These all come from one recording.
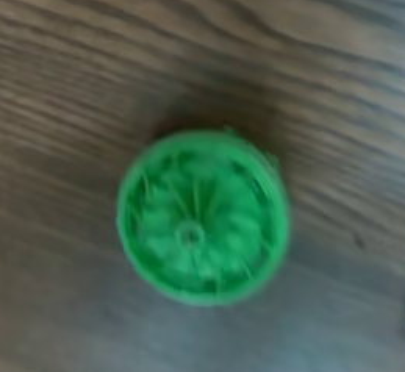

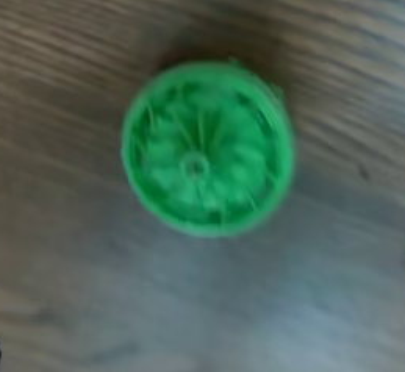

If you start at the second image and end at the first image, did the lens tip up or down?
up
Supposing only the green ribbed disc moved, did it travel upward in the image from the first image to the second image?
yes
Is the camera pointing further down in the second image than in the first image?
yes
